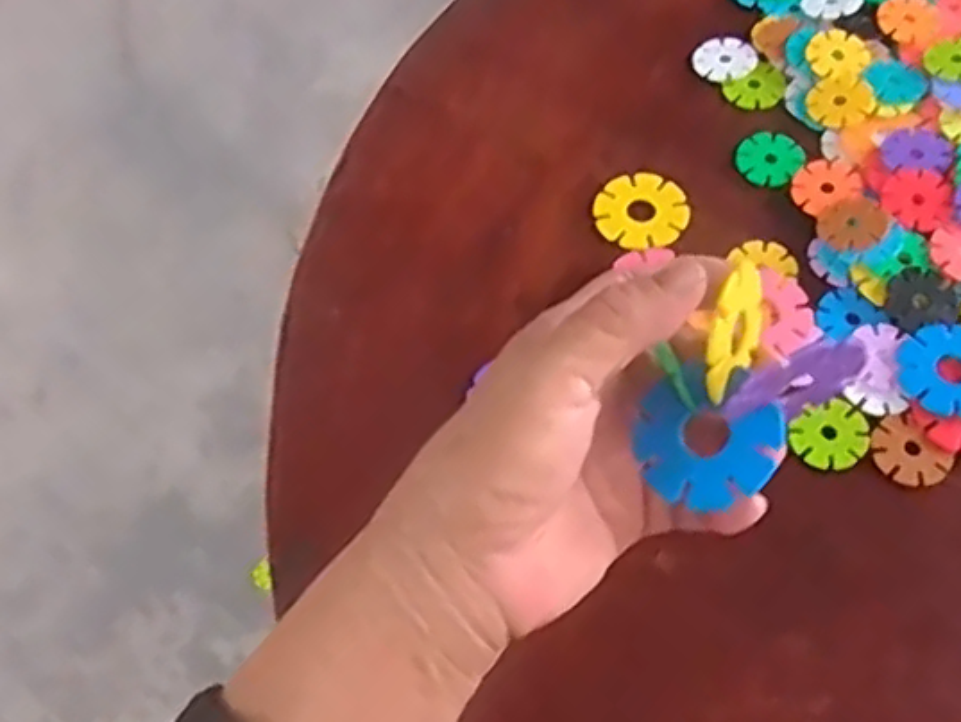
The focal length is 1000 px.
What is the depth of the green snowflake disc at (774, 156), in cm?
48.4
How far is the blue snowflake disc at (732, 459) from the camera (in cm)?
28.8
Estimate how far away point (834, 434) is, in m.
0.41
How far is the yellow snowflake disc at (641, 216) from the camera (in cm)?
46.9
